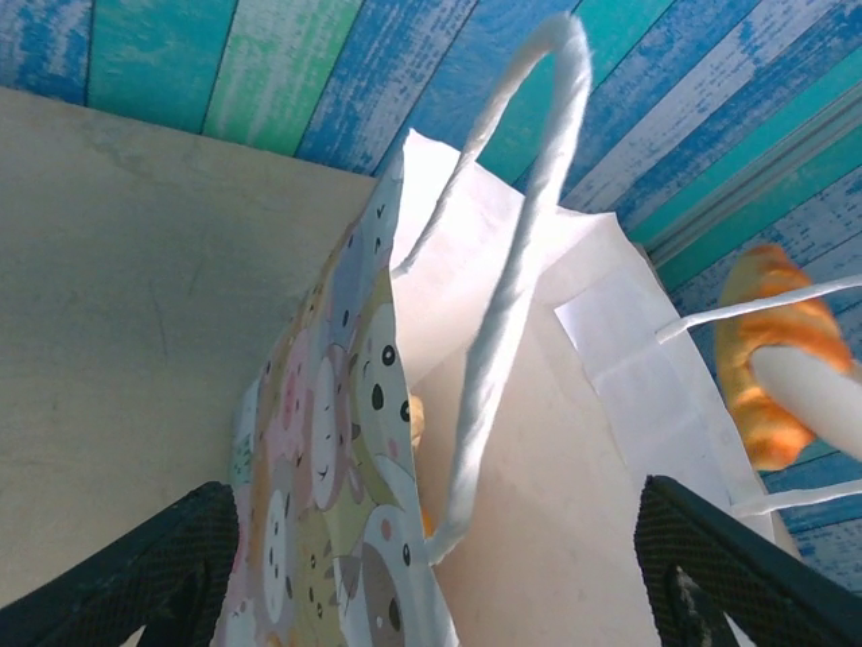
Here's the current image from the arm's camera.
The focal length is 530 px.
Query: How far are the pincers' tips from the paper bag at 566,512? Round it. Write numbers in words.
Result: seven inches
